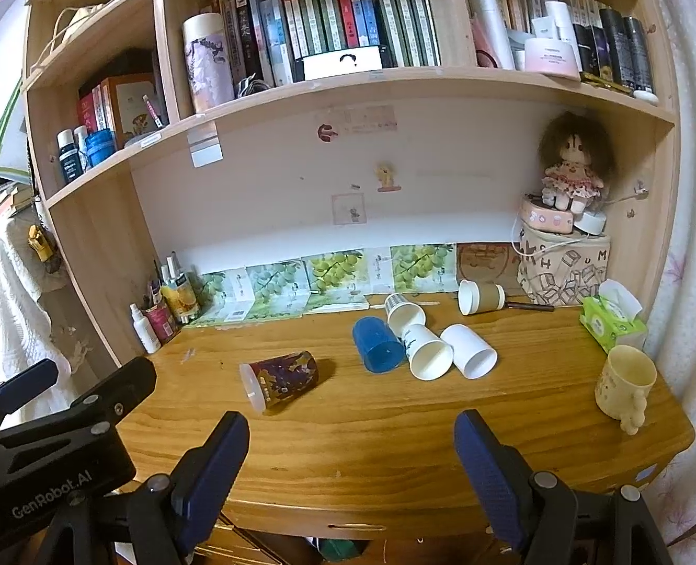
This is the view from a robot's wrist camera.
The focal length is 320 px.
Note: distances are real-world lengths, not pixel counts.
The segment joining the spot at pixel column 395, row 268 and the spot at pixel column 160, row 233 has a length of 63.4 cm.
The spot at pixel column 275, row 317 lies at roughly 74.3 cm from the camera.
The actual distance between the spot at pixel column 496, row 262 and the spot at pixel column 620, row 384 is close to 45.9 cm.
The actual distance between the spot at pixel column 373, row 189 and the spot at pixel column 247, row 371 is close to 46.0 cm.
